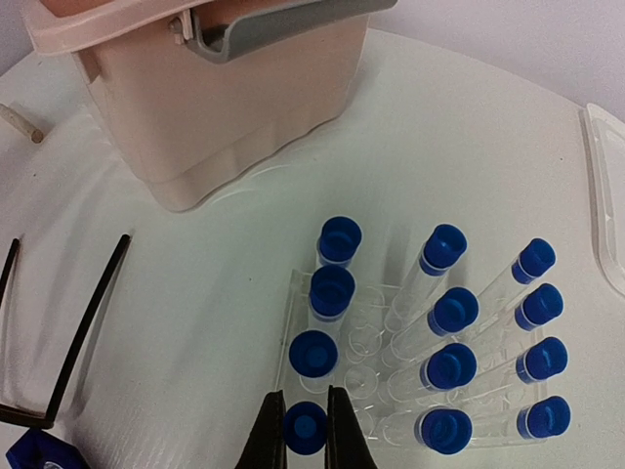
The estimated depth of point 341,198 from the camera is 0.223 m.
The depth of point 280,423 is 0.074 m.
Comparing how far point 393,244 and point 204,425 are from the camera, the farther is point 393,244.
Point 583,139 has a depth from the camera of 0.290 m.
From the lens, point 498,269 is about 0.197 m away.
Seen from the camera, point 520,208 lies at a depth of 0.226 m.
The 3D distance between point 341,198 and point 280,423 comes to 0.168 m.
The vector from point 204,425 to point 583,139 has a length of 0.455 m.
